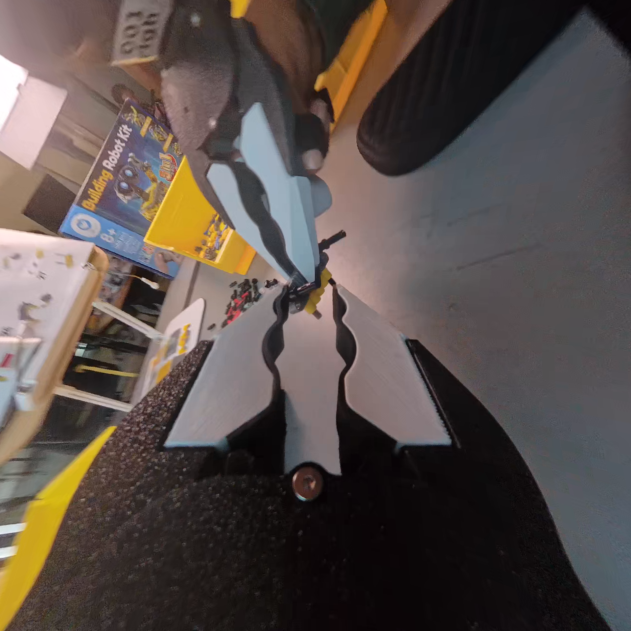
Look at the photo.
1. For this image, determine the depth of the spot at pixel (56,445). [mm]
around 1875 millimetres
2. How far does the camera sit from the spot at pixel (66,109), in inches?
around 22 inches
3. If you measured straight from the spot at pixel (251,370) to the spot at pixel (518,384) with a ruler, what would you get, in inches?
around 5 inches
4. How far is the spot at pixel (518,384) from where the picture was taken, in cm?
around 14 centimetres
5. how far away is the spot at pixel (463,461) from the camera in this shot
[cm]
around 6 centimetres
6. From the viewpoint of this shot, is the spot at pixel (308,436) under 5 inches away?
no
